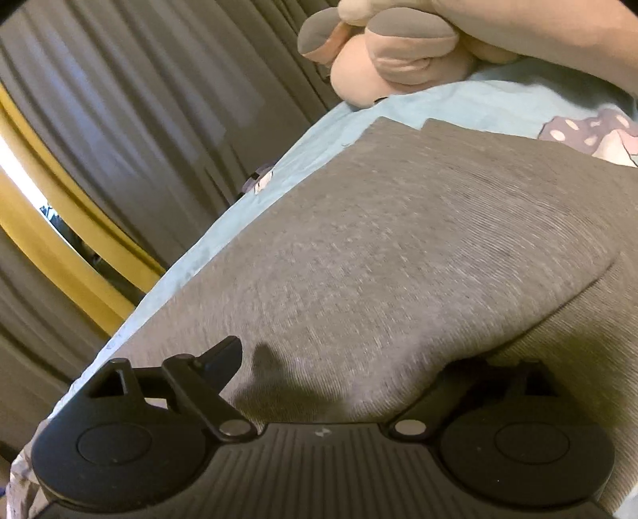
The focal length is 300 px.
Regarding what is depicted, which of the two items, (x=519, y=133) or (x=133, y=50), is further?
(x=133, y=50)

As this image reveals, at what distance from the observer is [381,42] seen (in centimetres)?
24.7

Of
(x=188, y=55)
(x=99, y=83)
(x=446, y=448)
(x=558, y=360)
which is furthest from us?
(x=188, y=55)

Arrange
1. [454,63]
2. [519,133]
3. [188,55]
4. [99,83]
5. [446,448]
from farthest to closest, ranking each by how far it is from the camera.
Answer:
[188,55], [99,83], [454,63], [519,133], [446,448]

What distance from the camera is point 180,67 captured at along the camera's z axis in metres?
0.835

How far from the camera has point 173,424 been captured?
0.177 ft

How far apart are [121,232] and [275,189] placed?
87.0 centimetres

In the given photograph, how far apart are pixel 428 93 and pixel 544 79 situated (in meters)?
0.141

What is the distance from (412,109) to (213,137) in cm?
95.3

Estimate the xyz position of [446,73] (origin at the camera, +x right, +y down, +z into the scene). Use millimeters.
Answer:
(144, -238, 274)

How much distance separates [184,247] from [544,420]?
1.175 meters

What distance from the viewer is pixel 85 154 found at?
2.488ft

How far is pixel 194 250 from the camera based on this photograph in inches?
15.20

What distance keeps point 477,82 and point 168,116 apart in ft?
3.429

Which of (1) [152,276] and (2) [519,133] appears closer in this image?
(2) [519,133]

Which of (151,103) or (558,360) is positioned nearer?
(558,360)

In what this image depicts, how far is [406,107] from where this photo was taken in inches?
11.11

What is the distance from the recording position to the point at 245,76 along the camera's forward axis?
0.957 m

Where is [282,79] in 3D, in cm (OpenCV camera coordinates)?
(-16.5, -78.3, 101.1)

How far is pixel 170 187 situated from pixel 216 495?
3.701ft

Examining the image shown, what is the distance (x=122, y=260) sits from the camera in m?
0.885

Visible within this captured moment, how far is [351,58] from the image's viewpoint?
34.2 cm

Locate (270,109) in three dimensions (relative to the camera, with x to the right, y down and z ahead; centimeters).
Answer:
(-20.9, -65.5, 104.7)
